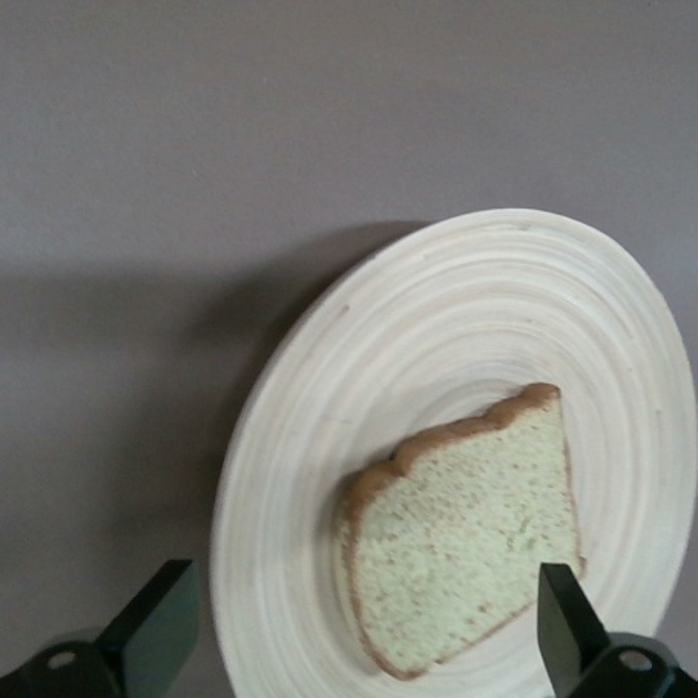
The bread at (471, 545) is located 6 inches from the end effector's fingertips.
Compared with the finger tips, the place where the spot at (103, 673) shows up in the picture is lower.
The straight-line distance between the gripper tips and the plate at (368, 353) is 5 inches.
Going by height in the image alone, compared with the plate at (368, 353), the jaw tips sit lower.
